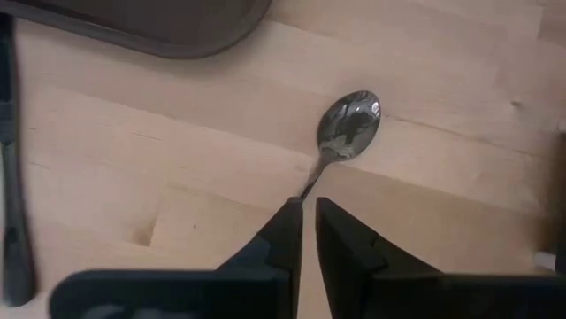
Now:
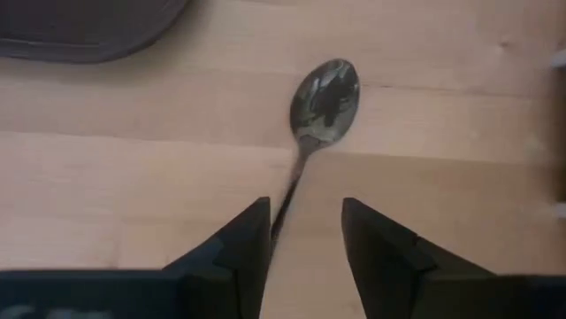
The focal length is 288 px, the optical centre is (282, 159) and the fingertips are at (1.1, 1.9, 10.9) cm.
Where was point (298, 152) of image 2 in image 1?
[318, 161]
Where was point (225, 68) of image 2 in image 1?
[273, 81]
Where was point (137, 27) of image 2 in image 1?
[215, 37]
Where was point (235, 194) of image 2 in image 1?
[260, 184]
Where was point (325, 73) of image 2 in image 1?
[353, 101]
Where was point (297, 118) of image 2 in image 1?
[323, 132]
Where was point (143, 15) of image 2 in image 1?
[221, 27]
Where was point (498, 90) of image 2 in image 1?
[503, 143]
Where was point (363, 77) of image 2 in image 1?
[385, 109]
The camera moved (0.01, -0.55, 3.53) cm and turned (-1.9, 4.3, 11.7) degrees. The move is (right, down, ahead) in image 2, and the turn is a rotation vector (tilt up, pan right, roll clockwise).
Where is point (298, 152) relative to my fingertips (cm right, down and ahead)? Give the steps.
In image 1: (318, 161)
Lens distortion: small
Corrected for the turn = (318, 161) rotated by (1.9, -4.3, -11.7) degrees = (295, 146)
Shift in y = 146 - 152 = -6 px, too small to triangulate
Estimated depth ≈ 17.4 cm
Right of the camera = (x - centre x) × depth / focal length = (298 - 282) × 17.4 / 288 = 1.0 cm
Down from the camera = (y - centre y) × depth / focal length = (152 - 159) × 17.4 / 288 = -0.4 cm
Offset = (right, down, depth) - fingertips = (1.0, -0.4, 17.4) - (1.1, 1.9, 10.9) = (-0.1, -2.3, 6.5) cm
Between the fingers? no
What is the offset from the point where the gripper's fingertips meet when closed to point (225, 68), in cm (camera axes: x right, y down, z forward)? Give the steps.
In image 1: (273, 81)
Lens distortion: small
Corrected for the turn = (273, 81) rotated by (1.9, -4.3, -11.7) degrees = (234, 76)
Shift in x = 234 - 225 = 9 px, too small to triangulate
Estimated depth ≈ 17.6 cm
Right of the camera = (x - centre x) × depth / focal length = (225 - 282) × 17.6 / 288 = -3.5 cm
Down from the camera = (y - centre y) × depth / focal length = (68 - 159) × 17.6 / 288 = -5.6 cm
Offset = (right, down, depth) - fingertips = (-3.5, -5.6, 17.6) - (1.1, 1.9, 10.9) = (-4.6, -7.5, 6.7) cm
Between the fingers? no
